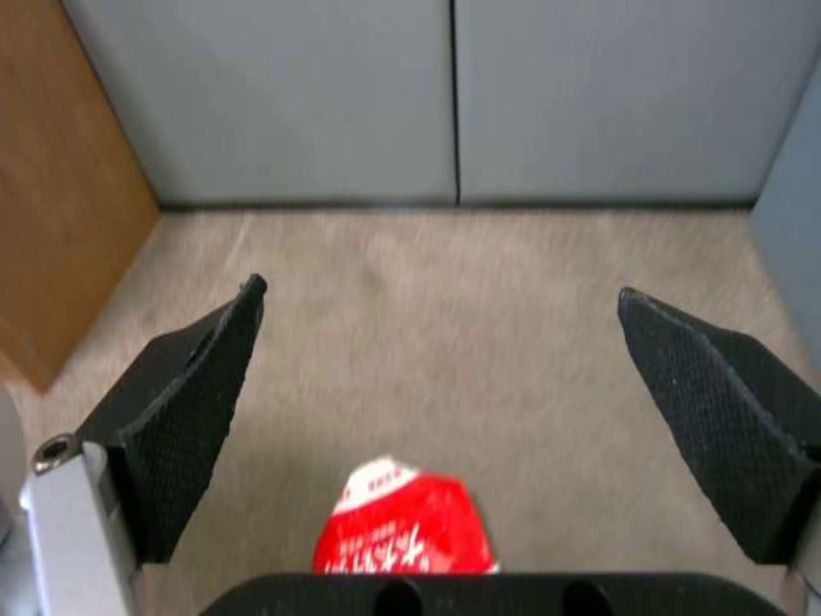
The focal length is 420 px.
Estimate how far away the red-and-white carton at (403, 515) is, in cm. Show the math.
Actual size ≈ 13.5 cm
Edges: (329, 515), (480, 515)
Size in pixels = 480 − 329 = 151 px
Depth = focal length × actual size / size in pixels = 420 × 13.5 / 151 = 37.5 cm
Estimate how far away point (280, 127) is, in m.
0.644
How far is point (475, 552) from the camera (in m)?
0.353
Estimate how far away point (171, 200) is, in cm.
76.4
